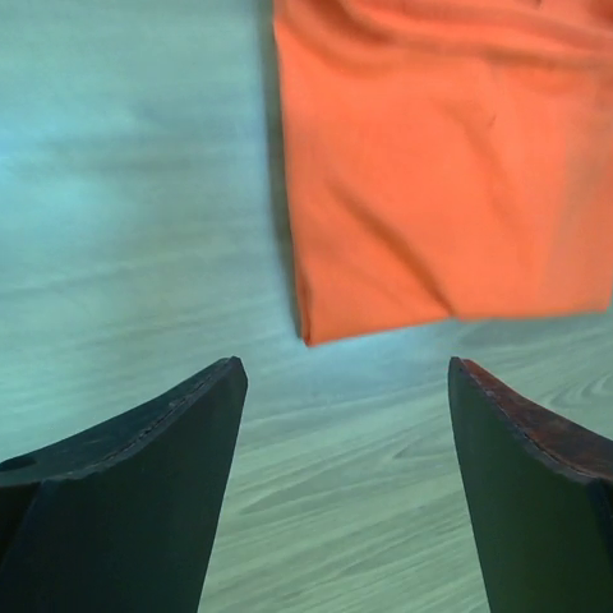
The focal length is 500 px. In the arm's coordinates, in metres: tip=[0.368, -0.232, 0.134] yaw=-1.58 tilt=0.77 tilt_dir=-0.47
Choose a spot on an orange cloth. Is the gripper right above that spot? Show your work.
Orange cloth: pixel (459, 130)
Where the gripper would land: (260, 299)
Error right in the picture ≈ 0.105 m
Error up in the picture ≈ 0.085 m
Picture right, in the arm's axes = (cos(yaw), sin(yaw)) = (cos(-1.58), sin(-1.58)) = (-0.009, -1.000)
Picture up, in the arm's axes = (-sin(yaw), cos(yaw)) = (1.000, -0.009)
Move = error right · picture right + error up · picture up = 0.105 · (-0.009, -1.000) + 0.085 · (1.000, -0.009) = (0.084, -0.106) m
New position = tip + move = (0.368, -0.232) + (0.084, -0.106) = (0.452, -0.338) m
Length of the move = √(0.084² + (-0.106)²) = 0.135 m
Lined up (within 0.02 m)? 0.135 ≥ 0.02, so no
